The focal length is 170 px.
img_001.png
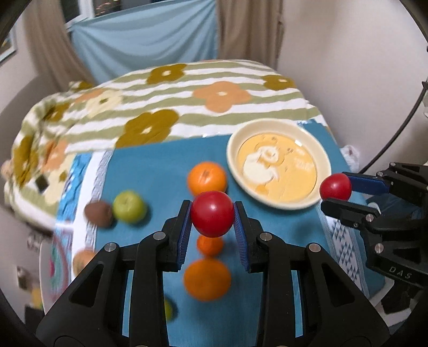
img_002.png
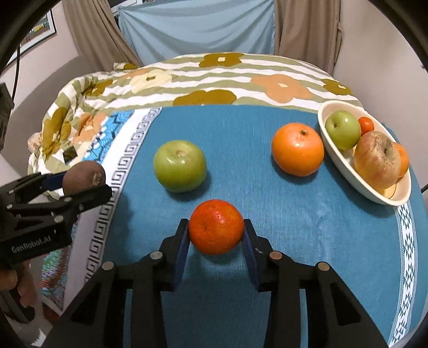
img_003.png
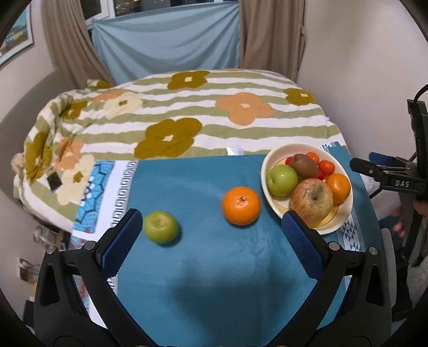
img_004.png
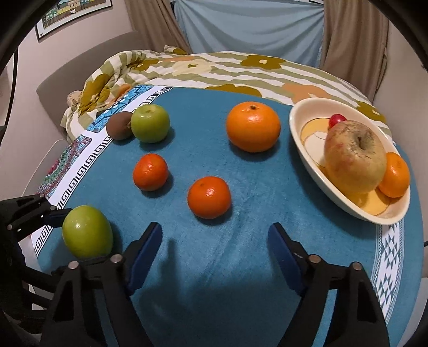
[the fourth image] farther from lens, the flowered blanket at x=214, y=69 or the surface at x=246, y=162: The flowered blanket at x=214, y=69
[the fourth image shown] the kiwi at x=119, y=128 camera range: 7.7 in
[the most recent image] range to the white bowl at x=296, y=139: 5.5 in
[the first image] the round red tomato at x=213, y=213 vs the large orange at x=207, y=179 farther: The large orange
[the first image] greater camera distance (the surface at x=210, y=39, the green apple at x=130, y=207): The surface at x=210, y=39
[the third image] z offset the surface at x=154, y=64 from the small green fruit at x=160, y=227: 39.4 in
